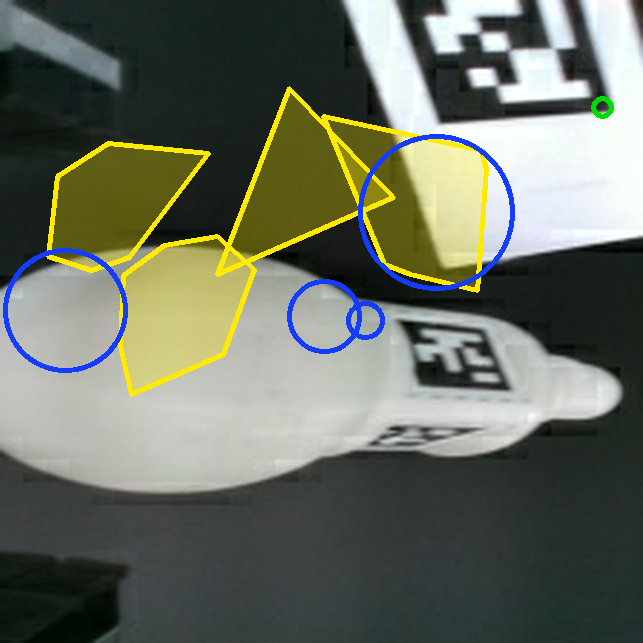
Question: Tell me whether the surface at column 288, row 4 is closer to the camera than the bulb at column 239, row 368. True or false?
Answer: False.

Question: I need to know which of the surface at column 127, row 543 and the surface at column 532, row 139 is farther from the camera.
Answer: In this photo, of the surface at column 127, row 543 and the surface at column 532, row 139, the more distant one is the surface at column 532, row 139.

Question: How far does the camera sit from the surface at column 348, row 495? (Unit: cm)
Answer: From the lens, the surface at column 348, row 495 is about 16.7 centimeters away.

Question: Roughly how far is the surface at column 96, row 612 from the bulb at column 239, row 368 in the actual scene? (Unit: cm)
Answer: From the surface at column 96, row 612 to the bulb at column 239, row 368 it is 4.3 centimeters.

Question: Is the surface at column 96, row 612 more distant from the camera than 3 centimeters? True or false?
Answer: True.

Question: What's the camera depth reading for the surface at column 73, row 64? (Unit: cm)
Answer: The camera sees the surface at column 73, row 64 at a depth of 7.0 centimeters.

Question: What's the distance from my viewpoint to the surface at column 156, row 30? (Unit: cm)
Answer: The depth at the surface at column 156, row 30 is 13.9 centimeters.

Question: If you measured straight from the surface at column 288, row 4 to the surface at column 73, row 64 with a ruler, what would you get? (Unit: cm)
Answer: The distance of the surface at column 288, row 4 from the surface at column 73, row 64 is about 10.2 centimeters.

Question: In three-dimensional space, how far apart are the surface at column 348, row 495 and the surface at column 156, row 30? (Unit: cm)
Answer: Measured point to point, the surface at column 348, row 495 and the surface at column 156, row 30 are 15.9 centimeters apart.

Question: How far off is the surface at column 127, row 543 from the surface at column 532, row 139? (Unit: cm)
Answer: The vector from the surface at column 532, row 139 to the surface at column 127, row 543 has a length of 16.6 centimeters.

